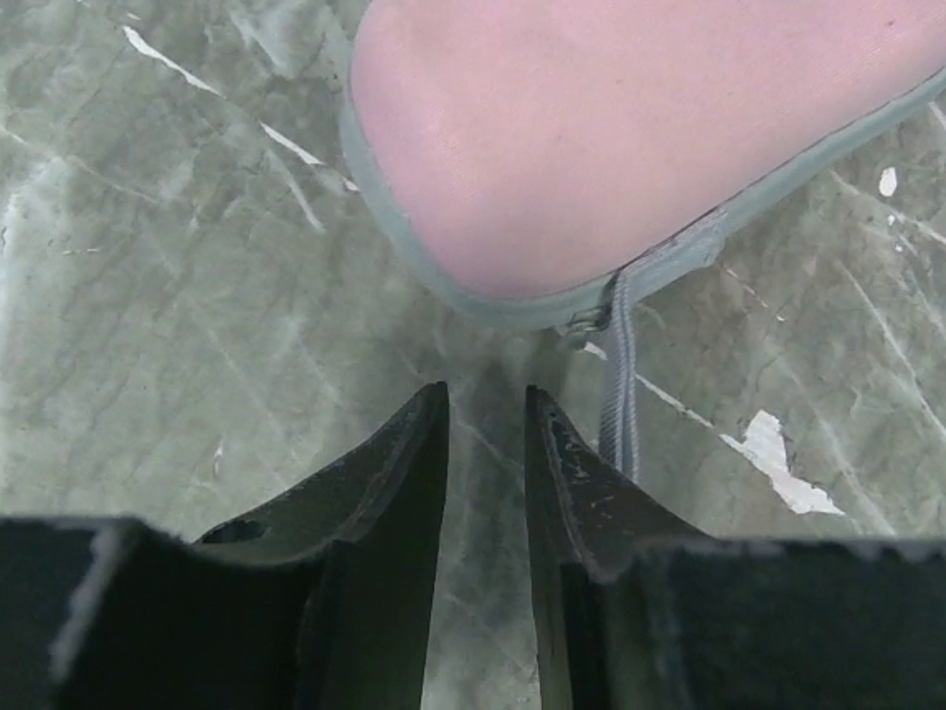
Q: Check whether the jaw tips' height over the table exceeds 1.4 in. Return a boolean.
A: false
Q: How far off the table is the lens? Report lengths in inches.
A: roughly 6.8 in
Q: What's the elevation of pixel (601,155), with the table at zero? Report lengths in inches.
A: roughly 2.0 in
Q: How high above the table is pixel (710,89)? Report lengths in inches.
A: roughly 2.0 in
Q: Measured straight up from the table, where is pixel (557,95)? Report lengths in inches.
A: roughly 2.0 in
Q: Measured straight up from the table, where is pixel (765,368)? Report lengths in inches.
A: roughly 0.0 in
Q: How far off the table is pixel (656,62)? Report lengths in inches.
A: roughly 2.0 in
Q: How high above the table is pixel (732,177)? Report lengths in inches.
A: roughly 1.8 in
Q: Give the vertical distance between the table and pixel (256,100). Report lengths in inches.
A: roughly 0.0 in
